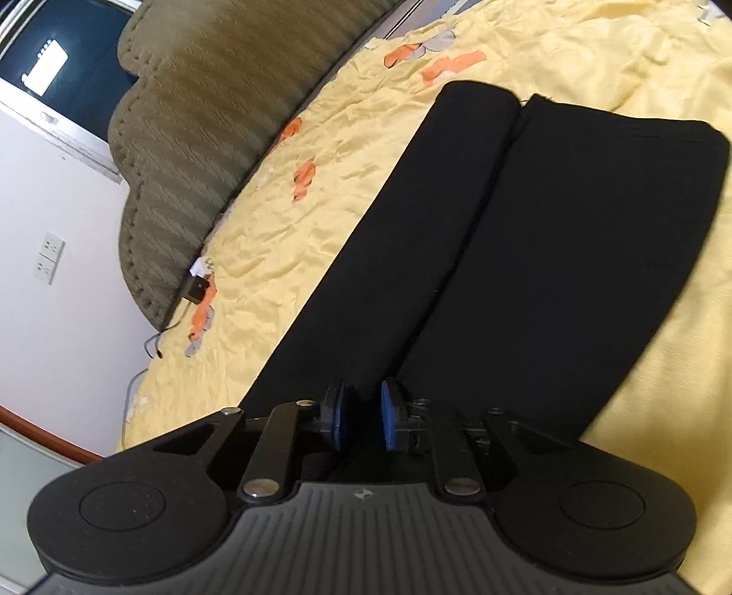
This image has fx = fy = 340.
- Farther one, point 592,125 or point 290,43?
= point 290,43
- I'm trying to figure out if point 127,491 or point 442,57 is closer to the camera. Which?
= point 127,491
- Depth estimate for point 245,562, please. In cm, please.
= 3.6
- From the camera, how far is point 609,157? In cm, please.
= 11.0
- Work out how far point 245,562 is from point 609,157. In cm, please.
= 17.6
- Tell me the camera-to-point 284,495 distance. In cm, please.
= 5.4
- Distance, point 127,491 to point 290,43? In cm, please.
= 134.9
